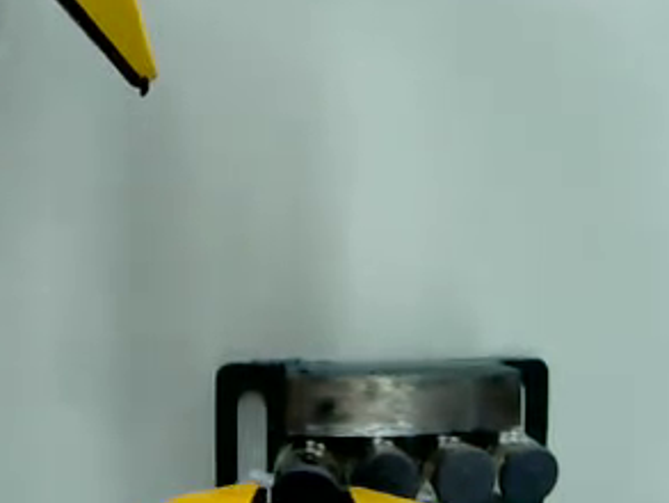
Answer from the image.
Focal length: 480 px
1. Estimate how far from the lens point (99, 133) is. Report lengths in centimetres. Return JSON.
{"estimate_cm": 20.7}
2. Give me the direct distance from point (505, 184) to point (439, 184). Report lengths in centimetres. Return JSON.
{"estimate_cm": 3.2}
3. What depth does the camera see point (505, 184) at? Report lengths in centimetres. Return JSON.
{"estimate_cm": 21.1}
